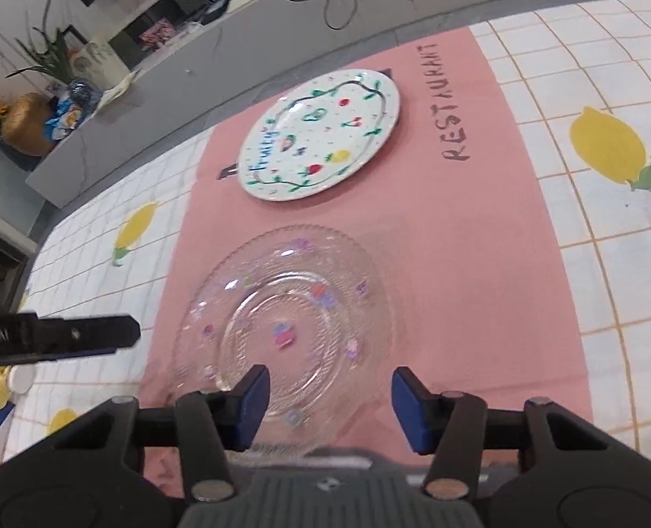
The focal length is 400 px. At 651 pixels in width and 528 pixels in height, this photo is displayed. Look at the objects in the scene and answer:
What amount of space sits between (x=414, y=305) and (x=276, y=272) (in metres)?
0.092

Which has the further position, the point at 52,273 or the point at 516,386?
the point at 52,273

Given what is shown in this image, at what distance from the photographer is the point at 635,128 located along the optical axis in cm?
17.7

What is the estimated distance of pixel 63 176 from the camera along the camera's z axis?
66.10 inches

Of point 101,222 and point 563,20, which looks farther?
point 101,222

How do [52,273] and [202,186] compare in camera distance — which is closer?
[202,186]

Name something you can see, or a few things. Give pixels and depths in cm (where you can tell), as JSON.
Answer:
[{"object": "clear glass plate", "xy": [284, 315]}, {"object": "lemon-print tablecloth", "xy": [604, 294], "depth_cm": 15.0}, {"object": "white painted plate", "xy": [318, 134], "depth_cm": 29.8}]

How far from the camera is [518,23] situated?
273mm

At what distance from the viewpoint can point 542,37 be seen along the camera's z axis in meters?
0.251

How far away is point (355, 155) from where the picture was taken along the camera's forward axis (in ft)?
0.862

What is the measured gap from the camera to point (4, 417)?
35.0cm

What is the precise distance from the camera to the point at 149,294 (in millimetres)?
313

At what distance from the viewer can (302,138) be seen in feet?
1.000

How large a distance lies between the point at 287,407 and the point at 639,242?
199 millimetres

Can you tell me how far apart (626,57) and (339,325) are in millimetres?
284

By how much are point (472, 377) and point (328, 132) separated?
208mm

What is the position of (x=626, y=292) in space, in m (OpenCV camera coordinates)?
(0.137, 0.012, 0.144)

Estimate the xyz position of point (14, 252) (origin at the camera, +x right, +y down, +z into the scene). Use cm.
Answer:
(-181.4, -8.7, 181.5)
